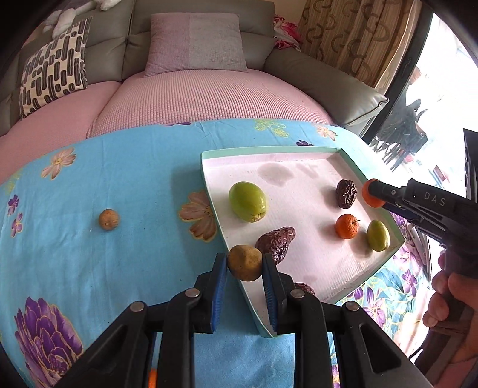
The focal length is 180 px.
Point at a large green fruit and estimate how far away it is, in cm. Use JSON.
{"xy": [247, 201], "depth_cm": 19.4}
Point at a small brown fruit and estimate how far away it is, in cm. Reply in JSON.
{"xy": [245, 263], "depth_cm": 11.1}
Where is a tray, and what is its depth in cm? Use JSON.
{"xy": [315, 186], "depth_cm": 28.2}
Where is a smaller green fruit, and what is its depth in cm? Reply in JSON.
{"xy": [378, 235], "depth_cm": 21.6}
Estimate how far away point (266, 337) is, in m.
0.13
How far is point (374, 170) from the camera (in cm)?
37.3
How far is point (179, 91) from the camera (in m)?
0.39
